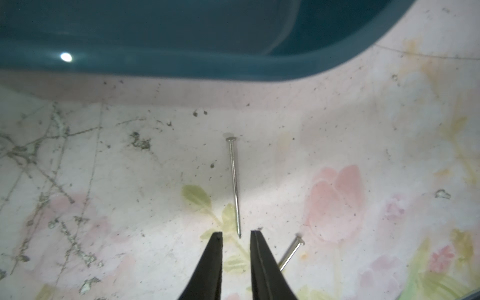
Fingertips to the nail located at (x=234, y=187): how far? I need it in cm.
3.5 cm.
